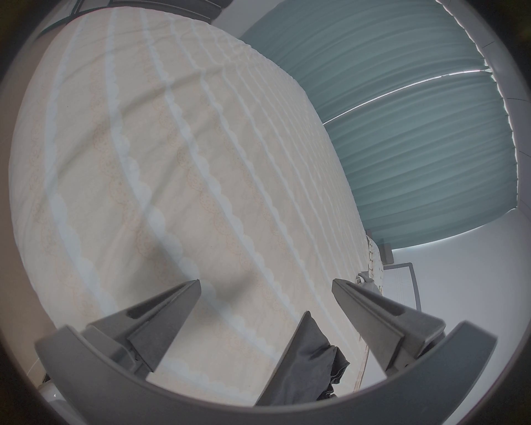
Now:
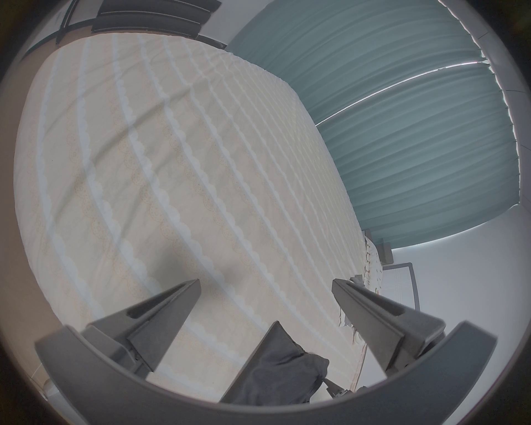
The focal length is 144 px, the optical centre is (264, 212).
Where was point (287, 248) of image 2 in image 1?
[313, 236]
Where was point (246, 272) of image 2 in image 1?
[283, 256]
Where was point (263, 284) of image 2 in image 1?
[296, 270]
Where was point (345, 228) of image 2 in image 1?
[353, 225]
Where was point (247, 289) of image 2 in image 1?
[284, 275]
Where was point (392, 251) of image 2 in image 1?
[393, 251]
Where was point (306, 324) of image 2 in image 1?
[328, 316]
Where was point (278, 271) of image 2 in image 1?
[307, 257]
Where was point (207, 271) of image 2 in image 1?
[248, 252]
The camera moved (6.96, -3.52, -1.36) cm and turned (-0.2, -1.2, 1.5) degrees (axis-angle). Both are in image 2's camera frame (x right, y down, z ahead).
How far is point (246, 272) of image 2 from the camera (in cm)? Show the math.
Same point in image 1: (283, 256)
Lens distortion: small
Without the rotation = (283, 256) rotated by (0.2, 1.2, -1.5) degrees = (287, 255)
Shift in x = 287 - 246 = 41 px
Pixels from centre = 287 - 264 = 23 px
Depth = (focal length * move right - pixels from centre * move ahead) / shift = (144 * 6.96 - 23 * (-1.36)) / 41 = (1002.24 - (-31.28)) / 41 = 1033.52 / 41 = 25.2 cm
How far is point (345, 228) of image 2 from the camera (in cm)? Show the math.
Same point in image 1: (353, 225)
Lens distortion: too large to triangulate
Depth ~ 79.5 cm
